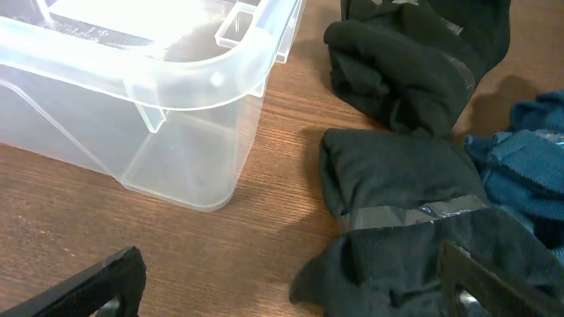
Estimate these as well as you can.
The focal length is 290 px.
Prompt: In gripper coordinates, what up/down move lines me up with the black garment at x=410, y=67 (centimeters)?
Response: The gripper should go 4.4 centimeters up.

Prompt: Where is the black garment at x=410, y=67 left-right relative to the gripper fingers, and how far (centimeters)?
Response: Estimate: 9.8 centimeters right.

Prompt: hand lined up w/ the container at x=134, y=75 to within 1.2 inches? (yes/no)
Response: No

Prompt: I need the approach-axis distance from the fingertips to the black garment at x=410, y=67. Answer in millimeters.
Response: Something like 154 millimeters.

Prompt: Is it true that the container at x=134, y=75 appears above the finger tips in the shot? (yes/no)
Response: Yes.

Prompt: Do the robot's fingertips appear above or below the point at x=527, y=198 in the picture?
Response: The robot's fingertips appear below the point at x=527, y=198 in the picture.

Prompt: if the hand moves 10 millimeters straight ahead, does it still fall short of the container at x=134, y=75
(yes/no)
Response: Yes

